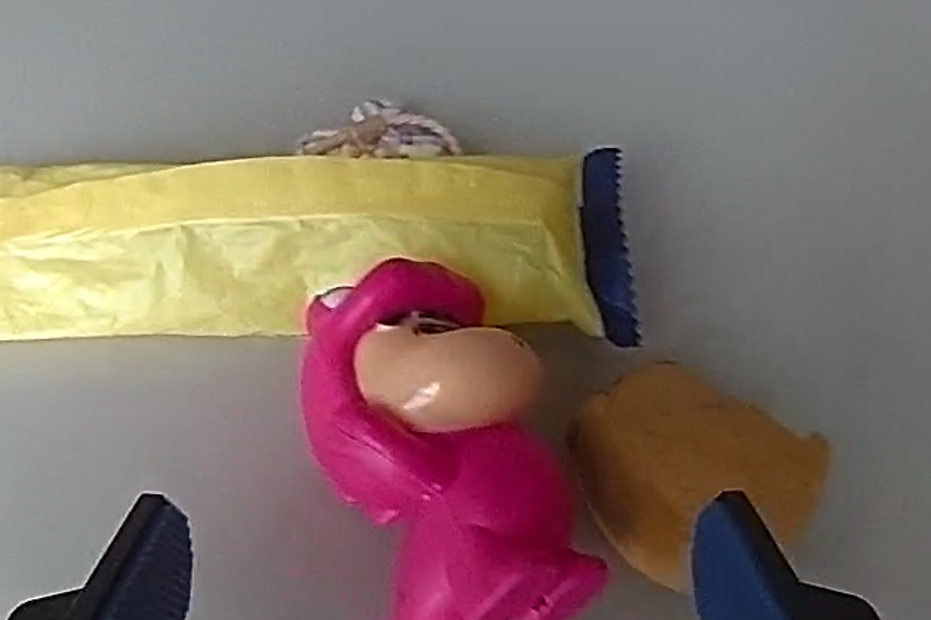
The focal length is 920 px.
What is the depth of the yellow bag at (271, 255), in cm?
18.1
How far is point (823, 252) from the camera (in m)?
0.214
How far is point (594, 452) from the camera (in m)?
0.152
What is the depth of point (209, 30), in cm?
25.0
